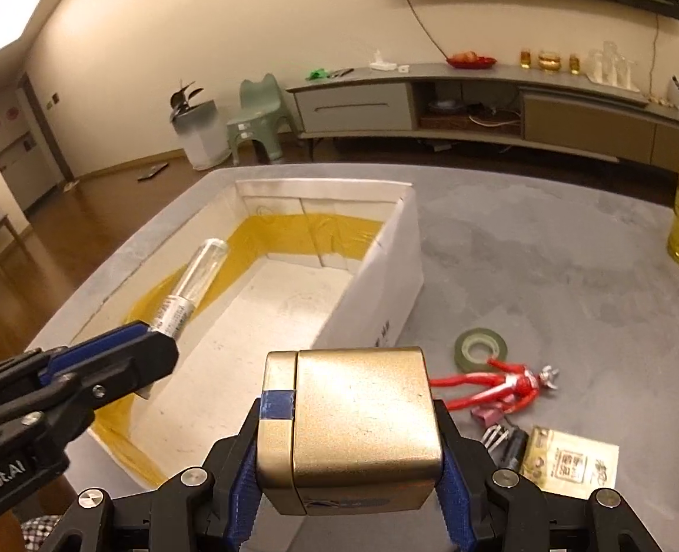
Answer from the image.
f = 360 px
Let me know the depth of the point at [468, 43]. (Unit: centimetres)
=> 143.1
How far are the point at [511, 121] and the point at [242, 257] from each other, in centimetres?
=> 142.2
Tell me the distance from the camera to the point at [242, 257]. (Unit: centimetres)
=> 45.0
